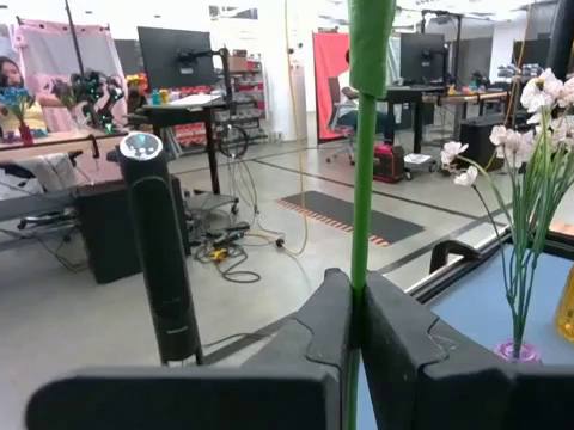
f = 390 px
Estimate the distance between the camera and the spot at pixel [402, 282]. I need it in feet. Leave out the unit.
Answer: 7.4
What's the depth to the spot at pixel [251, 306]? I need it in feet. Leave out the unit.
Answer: 7.2
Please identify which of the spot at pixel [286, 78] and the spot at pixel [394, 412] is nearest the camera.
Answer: spot at pixel [394, 412]
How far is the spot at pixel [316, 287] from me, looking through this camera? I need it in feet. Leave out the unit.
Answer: 7.6
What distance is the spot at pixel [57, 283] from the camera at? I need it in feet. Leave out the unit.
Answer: 8.5
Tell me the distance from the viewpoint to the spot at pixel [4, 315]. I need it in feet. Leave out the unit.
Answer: 7.5
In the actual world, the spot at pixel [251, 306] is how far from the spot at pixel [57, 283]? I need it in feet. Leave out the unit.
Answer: 4.4
